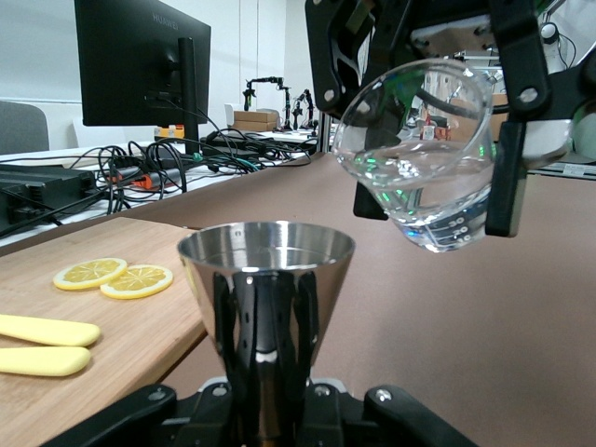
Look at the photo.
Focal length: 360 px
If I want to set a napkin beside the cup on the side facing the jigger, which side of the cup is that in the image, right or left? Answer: left
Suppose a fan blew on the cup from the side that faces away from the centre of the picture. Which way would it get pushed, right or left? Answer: left
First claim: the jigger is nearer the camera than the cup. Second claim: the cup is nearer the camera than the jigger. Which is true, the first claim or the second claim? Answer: the first claim
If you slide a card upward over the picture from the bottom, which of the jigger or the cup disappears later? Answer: the cup
